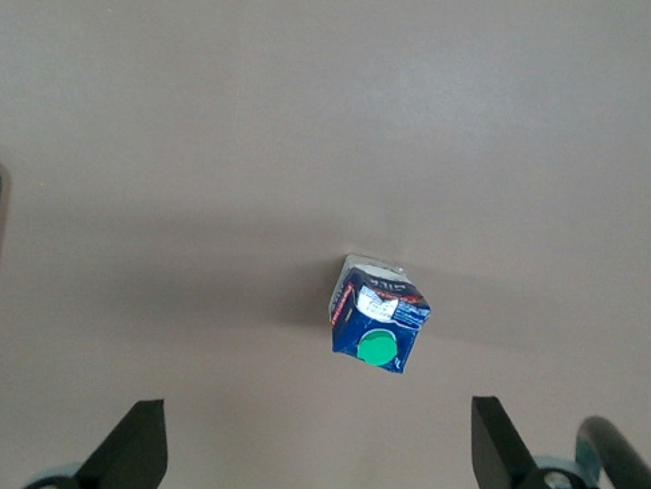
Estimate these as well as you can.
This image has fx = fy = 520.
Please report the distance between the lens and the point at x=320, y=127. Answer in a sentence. The distance between the camera and the point at x=320, y=127 comes out to 24.2 inches.
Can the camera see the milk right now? Yes
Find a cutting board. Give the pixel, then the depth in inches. I can't see the cutting board here.
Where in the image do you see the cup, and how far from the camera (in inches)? I can't find the cup in this picture.
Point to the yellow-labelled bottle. I don't see any yellow-labelled bottle in this image.
